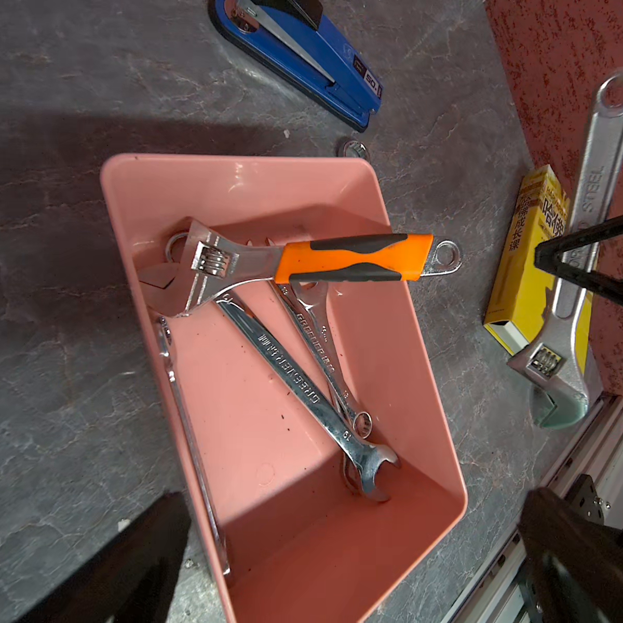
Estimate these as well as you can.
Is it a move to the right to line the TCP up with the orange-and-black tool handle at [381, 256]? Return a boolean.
True
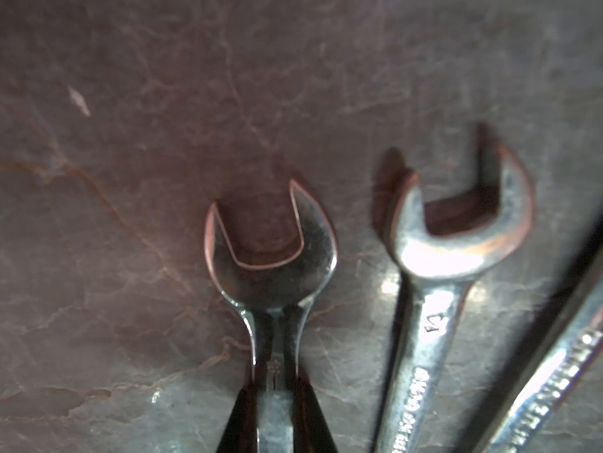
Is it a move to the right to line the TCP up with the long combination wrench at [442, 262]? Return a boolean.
True
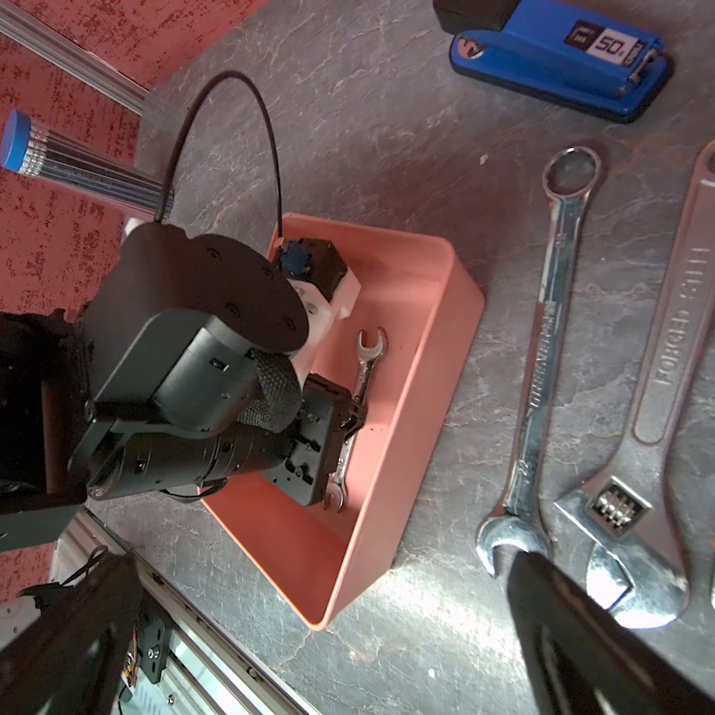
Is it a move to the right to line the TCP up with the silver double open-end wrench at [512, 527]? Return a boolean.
True
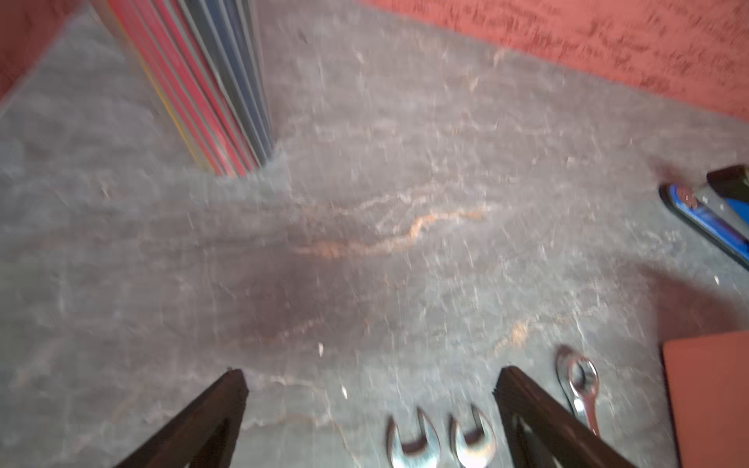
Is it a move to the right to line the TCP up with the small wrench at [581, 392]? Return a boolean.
True
